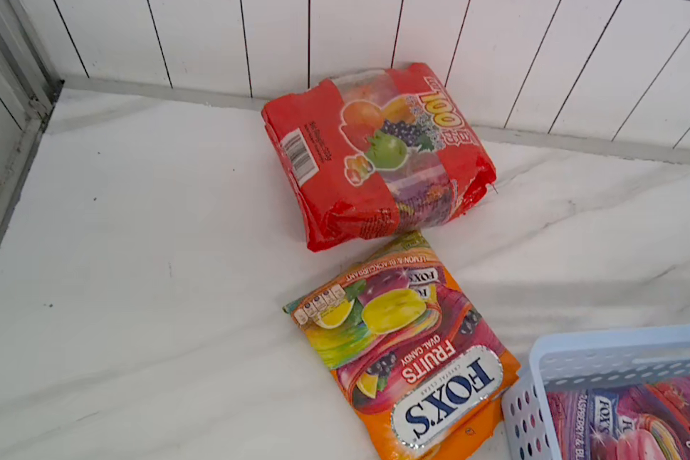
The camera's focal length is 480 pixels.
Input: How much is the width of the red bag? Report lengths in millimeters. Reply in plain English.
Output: roughly 153 mm
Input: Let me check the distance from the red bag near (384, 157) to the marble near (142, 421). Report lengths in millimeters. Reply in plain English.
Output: It comes to 251 mm.
